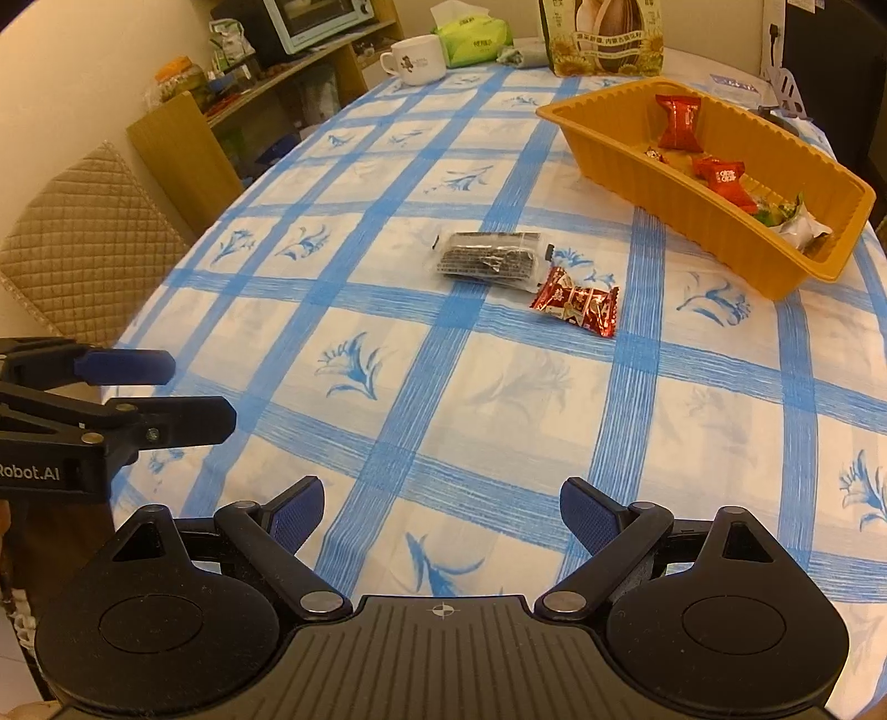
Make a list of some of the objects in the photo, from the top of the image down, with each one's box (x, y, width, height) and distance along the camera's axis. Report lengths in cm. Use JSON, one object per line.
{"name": "green tissue pack", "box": [434, 14, 78, 54], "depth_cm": 56.8}
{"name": "wooden shelf", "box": [207, 19, 190, 109], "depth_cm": 89.6}
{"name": "white mug", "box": [380, 34, 66, 51], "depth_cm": 53.7}
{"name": "plastic jar", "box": [155, 56, 58, 56], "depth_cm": 73.1}
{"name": "orange plastic basket", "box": [537, 79, 338, 222], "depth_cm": 33.3}
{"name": "red candy wrapper", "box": [656, 94, 47, 58], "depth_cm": 32.3}
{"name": "red candy wrapper", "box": [693, 157, 65, 57], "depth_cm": 26.7}
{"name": "clear plastic snack packet", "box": [433, 232, 121, 61], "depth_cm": 26.7}
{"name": "red candy wrapper", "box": [530, 266, 89, 72], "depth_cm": 24.1}

